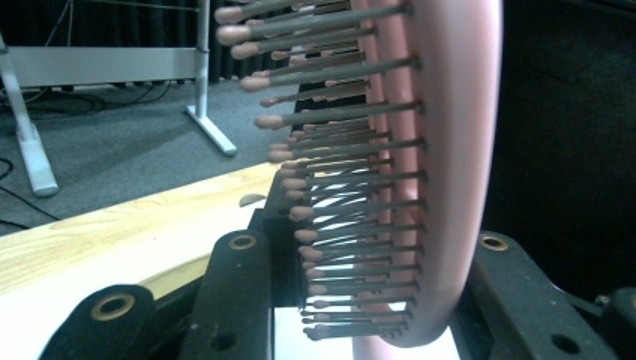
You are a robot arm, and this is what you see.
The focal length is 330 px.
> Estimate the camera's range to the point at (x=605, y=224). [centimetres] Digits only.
101.2
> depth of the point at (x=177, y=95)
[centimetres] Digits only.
199.5
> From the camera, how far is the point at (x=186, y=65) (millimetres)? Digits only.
1628
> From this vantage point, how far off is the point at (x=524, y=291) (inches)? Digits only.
2.4
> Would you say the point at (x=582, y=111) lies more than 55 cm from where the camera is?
Yes.
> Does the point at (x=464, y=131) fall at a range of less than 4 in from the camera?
Yes.
